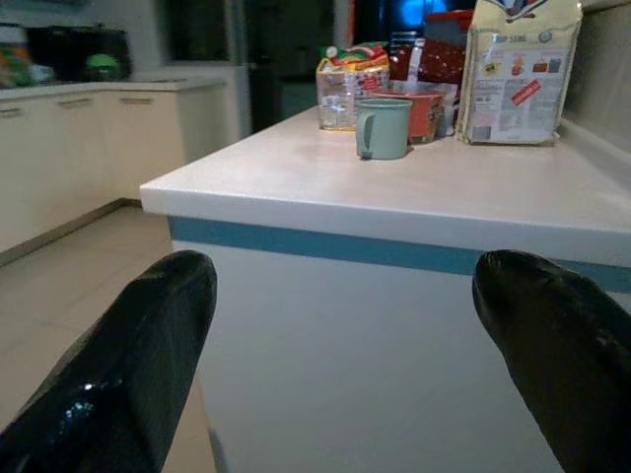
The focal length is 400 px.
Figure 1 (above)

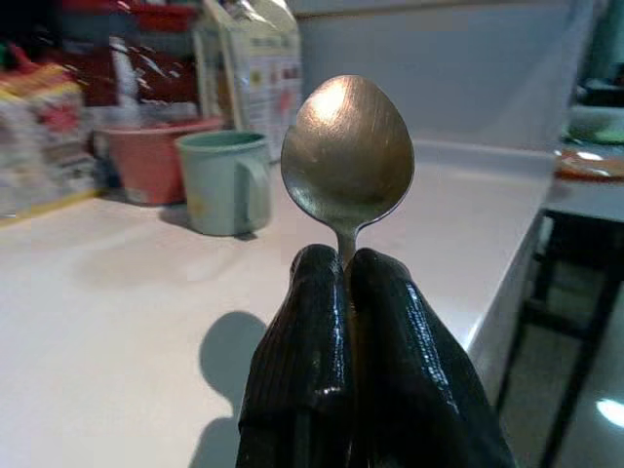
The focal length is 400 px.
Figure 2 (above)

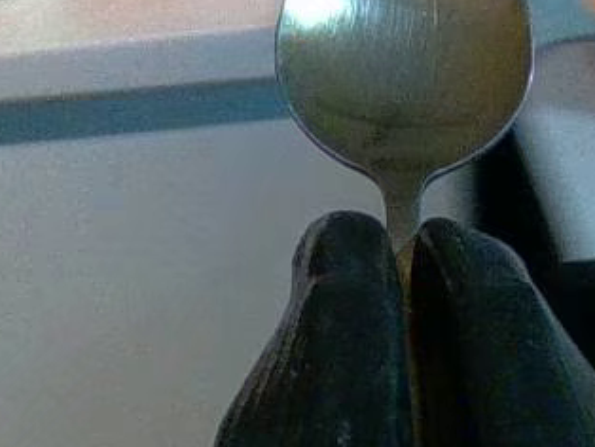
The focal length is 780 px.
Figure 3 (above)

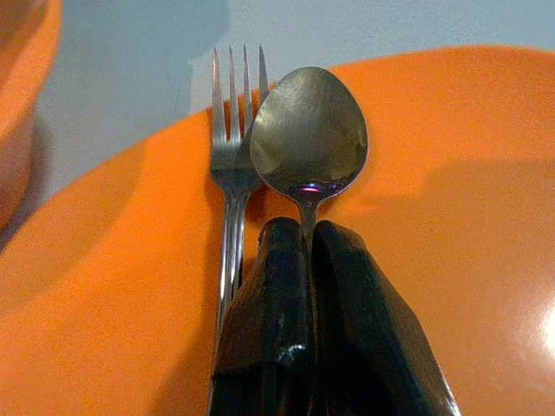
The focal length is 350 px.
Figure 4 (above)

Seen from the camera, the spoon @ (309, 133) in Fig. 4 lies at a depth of 11.8 centimeters.
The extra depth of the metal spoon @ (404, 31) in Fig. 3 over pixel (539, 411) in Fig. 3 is 6.0 centimeters.
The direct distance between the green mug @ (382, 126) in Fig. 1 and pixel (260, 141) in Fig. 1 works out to 24.8 centimeters.
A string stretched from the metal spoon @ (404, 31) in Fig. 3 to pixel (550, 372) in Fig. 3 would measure 7.1 centimeters.
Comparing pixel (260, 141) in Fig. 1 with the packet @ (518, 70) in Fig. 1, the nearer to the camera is the packet @ (518, 70) in Fig. 1.
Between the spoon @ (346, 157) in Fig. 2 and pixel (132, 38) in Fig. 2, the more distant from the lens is pixel (132, 38) in Fig. 2.
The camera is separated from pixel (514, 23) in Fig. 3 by 12.0 centimeters.
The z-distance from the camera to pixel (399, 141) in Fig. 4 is 11.9 centimeters.
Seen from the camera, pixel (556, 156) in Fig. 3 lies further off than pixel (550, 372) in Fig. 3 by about 39.3 centimeters.
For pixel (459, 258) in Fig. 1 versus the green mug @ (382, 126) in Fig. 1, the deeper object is the green mug @ (382, 126) in Fig. 1.
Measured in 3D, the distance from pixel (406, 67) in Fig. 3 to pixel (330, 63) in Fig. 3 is 1.2 centimeters.
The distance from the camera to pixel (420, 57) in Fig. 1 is 71.6 centimeters.
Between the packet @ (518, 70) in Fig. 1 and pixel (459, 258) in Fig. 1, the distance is 37.7 centimeters.
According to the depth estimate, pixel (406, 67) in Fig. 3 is 12.0 centimeters from the camera.
